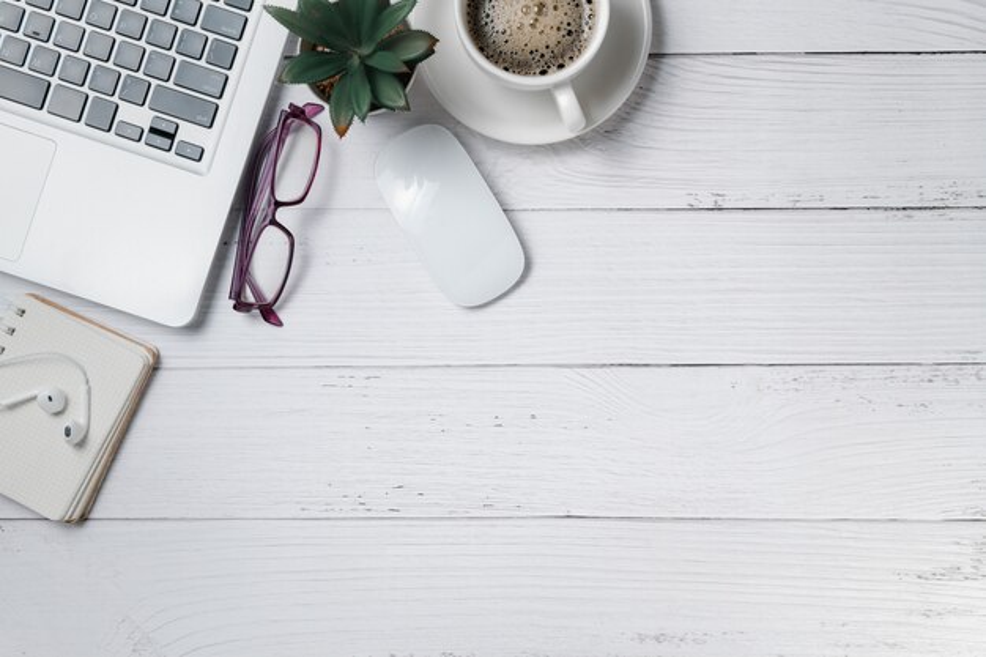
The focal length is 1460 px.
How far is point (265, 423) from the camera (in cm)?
91.7
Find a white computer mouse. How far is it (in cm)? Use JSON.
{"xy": [449, 216], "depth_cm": 88.9}
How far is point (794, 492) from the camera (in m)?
0.910
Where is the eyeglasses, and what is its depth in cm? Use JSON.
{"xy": [265, 205], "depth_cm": 89.8}
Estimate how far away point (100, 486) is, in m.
0.918
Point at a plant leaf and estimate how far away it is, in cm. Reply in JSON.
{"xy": [314, 66], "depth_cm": 82.3}
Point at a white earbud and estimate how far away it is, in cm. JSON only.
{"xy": [77, 424], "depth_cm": 90.0}
